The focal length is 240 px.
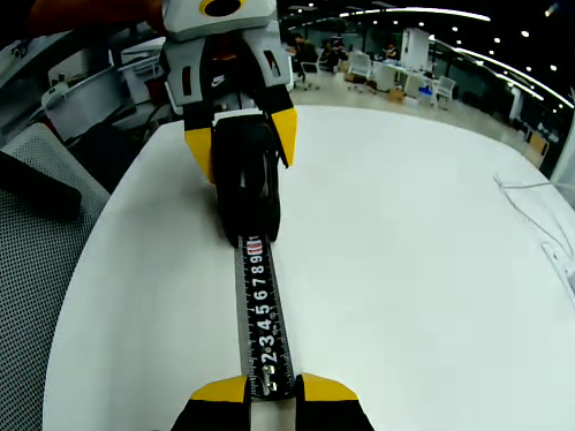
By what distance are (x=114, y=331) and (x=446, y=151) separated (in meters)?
0.53

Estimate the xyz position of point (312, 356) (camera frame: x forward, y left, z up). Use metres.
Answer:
(0.121, -0.015, -0.079)

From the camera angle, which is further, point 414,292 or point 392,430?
point 414,292

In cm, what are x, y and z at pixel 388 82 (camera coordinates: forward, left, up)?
(334.0, -164.7, 224.1)

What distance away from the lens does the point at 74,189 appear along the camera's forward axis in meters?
0.20

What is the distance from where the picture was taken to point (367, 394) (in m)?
0.10

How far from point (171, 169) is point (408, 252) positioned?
11.22 inches

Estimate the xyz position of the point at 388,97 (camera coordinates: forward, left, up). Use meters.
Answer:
(3.315, -1.587, 1.920)

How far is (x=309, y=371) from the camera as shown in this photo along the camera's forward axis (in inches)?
4.48

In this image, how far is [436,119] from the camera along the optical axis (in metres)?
2.93

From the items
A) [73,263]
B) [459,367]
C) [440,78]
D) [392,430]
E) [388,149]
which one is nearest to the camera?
[392,430]

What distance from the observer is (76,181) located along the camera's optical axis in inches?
8.63

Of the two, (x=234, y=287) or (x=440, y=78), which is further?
(x=440, y=78)

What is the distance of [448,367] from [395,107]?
12.036 ft

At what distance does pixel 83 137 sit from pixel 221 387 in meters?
0.98

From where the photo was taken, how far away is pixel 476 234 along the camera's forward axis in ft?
0.68

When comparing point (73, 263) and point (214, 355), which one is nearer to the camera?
point (214, 355)

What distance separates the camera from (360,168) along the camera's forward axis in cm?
28.2

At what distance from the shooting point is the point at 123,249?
0.599 ft

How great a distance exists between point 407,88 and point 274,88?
4260mm

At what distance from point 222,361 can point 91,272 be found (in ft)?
0.49

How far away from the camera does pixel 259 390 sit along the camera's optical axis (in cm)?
9.6

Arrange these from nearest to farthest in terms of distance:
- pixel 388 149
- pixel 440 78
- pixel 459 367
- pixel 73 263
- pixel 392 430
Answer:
pixel 392 430 → pixel 459 367 → pixel 73 263 → pixel 388 149 → pixel 440 78
